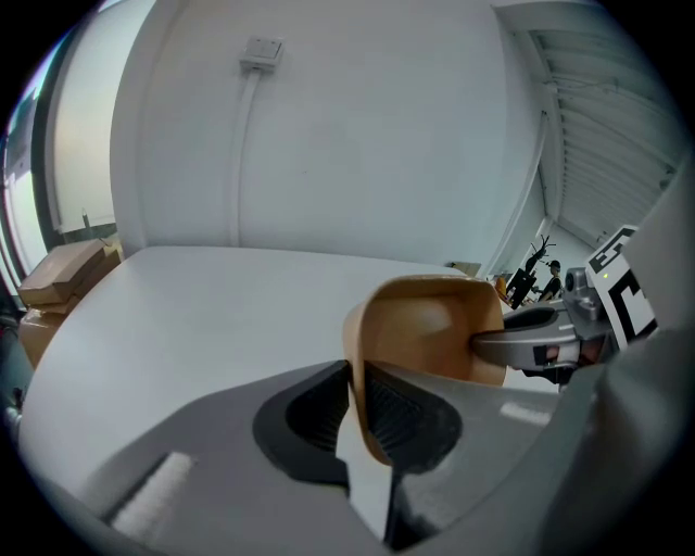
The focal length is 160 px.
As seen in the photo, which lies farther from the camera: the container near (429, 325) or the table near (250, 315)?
the table

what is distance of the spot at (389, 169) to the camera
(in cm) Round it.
around 45cm

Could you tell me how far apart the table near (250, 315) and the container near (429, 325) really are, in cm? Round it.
around 24cm

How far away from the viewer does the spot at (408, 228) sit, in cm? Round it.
around 62cm

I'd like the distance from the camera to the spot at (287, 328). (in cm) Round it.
around 22cm

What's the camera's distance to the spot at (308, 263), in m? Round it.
around 0.39m

